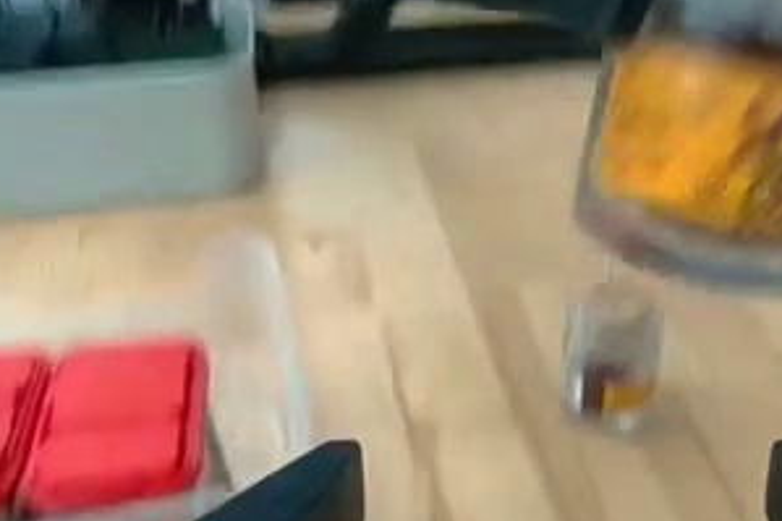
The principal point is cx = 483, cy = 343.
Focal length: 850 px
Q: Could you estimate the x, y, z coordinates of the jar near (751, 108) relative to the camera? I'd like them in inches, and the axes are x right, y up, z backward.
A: (1.3, 1.2, -4.2)
